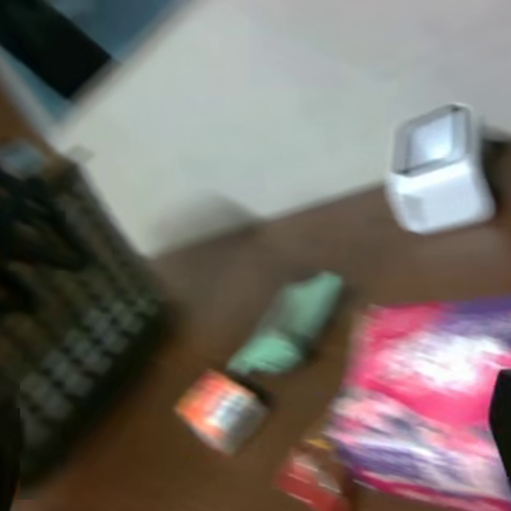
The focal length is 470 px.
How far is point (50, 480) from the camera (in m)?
0.533
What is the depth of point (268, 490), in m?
0.339
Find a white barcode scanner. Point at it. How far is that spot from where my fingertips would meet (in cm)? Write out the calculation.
Where the fingertips would meet: at (243, 422), depth ~ 9.5 cm
White barcode scanner: at (438, 191), depth ~ 45.9 cm
Ahead = object depth - fingertip depth = 45.9 - 9.5 = 36.4 cm
Right of the fingertips ~ 19.2 cm
Down from the fingertips ~ -9.5 cm
Total distance = sqrt(ahead**2 + right**2 + down**2) = sqrt(36.4**2 + 19.2**2 + (-9.5)**2) = 42.2 cm
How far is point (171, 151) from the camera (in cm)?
88.0
